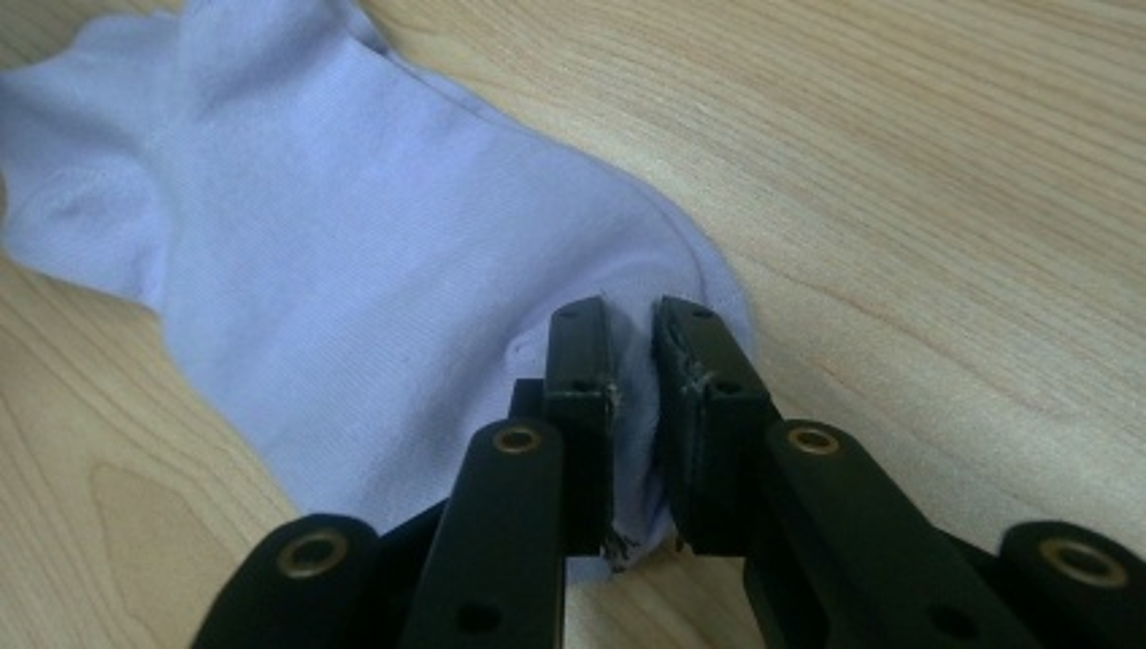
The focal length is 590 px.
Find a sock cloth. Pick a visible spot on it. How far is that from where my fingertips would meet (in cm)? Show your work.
Where the fingertips would meet: at (618, 358), depth ~ 11.2 cm
Sock cloth: at (268, 182), depth ~ 12.9 cm
Forward = object depth - fingertip depth = 12.9 - 11.2 = 1.7 cm
Right of the fingertips ~ -7.5 cm
Down from the fingertips ~ -3.8 cm
Distance = sqrt(forward**2 + right**2 + down**2) = sqrt(1.7**2 + (-7.5)**2 + (-3.8)**2) = 8.6 cm
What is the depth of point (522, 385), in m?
0.085
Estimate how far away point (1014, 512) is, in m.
0.098
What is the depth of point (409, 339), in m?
0.104
